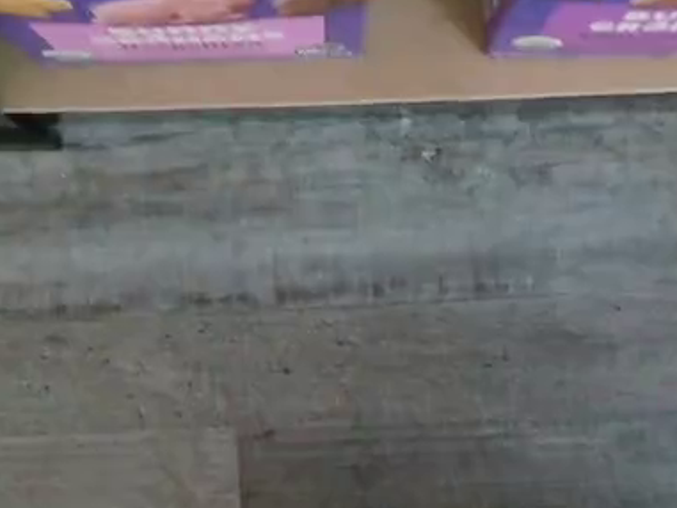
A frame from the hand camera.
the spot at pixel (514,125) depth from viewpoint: 54.0 cm
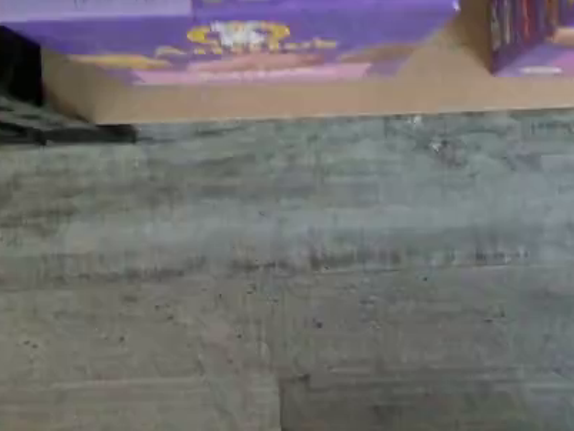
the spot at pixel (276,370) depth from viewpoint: 52.2 cm
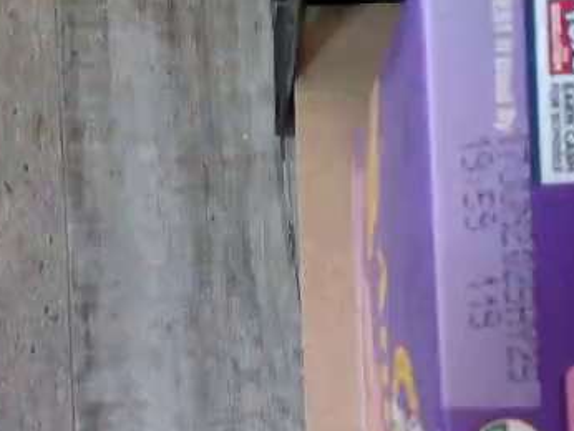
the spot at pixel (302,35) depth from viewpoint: 33.3 cm
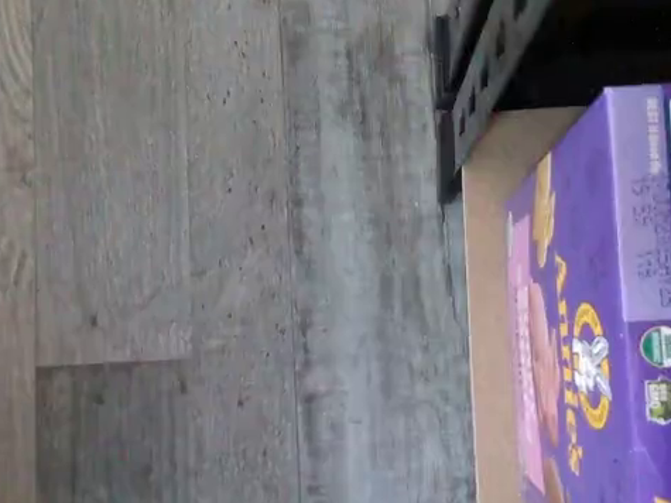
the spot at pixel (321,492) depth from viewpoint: 46.2 cm
